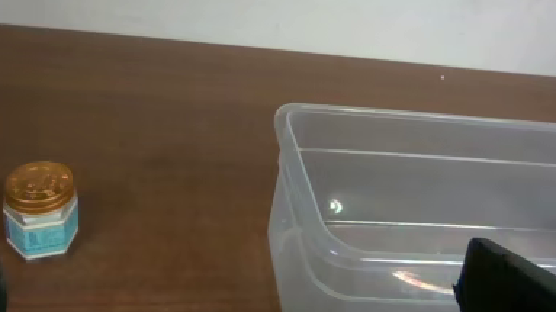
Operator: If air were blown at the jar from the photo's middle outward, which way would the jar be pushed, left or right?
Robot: left
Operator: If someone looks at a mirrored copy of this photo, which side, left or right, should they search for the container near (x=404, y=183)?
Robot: left
